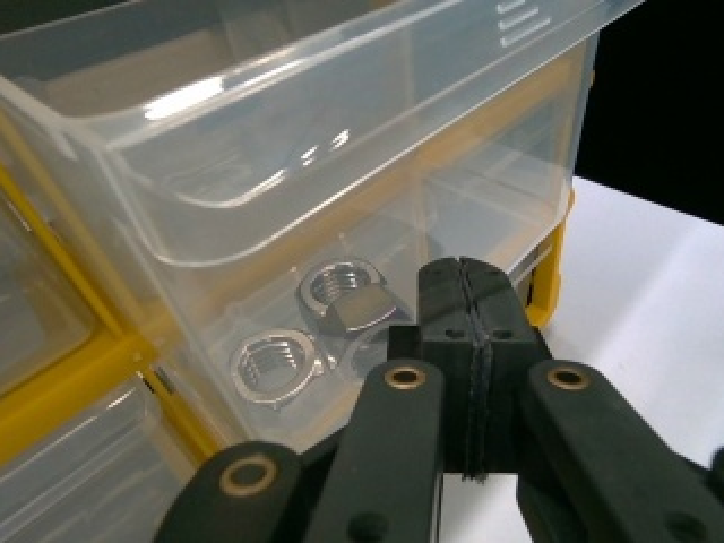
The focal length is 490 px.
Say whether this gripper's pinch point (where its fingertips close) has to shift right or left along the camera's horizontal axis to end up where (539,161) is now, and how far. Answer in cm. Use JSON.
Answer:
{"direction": "right", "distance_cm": 7.9}

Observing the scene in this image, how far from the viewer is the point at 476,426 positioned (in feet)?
0.27

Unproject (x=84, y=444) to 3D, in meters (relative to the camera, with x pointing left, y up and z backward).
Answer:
(0.076, -0.048, -0.141)

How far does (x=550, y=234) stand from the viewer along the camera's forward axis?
1.032 ft

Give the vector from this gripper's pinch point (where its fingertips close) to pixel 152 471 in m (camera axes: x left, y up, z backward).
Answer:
(0.090, -0.061, -0.058)

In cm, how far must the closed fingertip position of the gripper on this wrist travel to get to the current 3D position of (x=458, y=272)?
1.3

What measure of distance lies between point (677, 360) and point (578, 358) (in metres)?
0.07

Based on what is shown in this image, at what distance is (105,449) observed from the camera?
0.474 feet

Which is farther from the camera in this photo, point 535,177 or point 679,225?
point 679,225

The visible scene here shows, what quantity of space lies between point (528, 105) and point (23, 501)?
0.802ft

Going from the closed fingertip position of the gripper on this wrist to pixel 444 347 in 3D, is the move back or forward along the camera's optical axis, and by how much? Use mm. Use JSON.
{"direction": "back", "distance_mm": 28}

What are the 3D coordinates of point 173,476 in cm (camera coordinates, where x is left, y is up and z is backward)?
(6.6, -7.2, -17.7)

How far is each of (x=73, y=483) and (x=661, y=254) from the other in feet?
1.50

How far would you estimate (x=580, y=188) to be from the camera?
0.51 meters

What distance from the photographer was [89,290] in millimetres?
128

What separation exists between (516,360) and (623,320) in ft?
1.14

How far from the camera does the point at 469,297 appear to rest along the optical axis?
0.10 metres

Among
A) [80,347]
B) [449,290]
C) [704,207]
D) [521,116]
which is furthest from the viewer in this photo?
[704,207]

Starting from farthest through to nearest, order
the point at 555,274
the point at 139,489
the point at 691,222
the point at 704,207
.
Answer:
1. the point at 704,207
2. the point at 691,222
3. the point at 555,274
4. the point at 139,489

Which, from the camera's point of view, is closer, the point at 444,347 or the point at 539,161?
the point at 444,347

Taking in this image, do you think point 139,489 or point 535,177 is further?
point 535,177

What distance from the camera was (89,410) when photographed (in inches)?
5.49

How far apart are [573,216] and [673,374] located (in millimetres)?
195

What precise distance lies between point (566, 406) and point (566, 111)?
0.787ft

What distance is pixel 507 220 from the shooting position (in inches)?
10.73

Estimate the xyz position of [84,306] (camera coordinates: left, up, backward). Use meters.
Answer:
(0.071, -0.009, -0.132)

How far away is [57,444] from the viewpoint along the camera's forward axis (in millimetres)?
137
